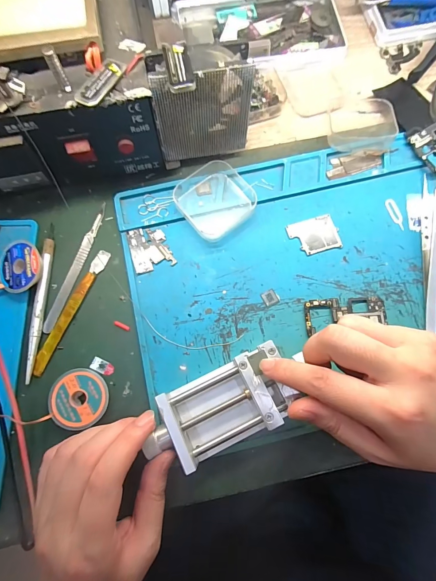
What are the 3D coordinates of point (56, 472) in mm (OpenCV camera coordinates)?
(-103, 116, 184)

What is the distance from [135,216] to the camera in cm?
29.2

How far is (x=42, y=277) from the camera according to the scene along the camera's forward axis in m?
0.271

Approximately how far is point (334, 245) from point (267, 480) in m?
0.208

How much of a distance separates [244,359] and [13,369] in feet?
0.641

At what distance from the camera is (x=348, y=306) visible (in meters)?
0.261

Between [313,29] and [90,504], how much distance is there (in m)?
0.496

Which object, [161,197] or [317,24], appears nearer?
[161,197]

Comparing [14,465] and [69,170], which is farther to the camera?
[69,170]

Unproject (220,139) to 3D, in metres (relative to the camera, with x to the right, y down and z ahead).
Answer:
(0.002, -0.139, 0.292)

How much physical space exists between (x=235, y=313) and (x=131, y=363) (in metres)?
0.099

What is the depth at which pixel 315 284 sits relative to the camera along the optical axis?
0.886 ft

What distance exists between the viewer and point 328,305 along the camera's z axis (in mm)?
262

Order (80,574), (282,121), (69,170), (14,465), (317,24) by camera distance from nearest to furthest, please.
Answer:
1. (80,574)
2. (14,465)
3. (69,170)
4. (282,121)
5. (317,24)

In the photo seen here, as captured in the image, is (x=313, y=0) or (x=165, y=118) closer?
(x=165, y=118)

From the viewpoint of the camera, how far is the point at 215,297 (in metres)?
0.268

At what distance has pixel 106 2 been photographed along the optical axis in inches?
9.99

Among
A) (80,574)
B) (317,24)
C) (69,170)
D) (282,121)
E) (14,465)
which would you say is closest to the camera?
(80,574)

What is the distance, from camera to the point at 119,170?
291 mm

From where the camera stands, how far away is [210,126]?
0.278 metres

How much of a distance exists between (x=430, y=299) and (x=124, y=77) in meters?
0.300

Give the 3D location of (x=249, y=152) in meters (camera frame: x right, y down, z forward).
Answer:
(0.032, -0.138, 0.316)

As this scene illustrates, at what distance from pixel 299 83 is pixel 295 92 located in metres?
0.010
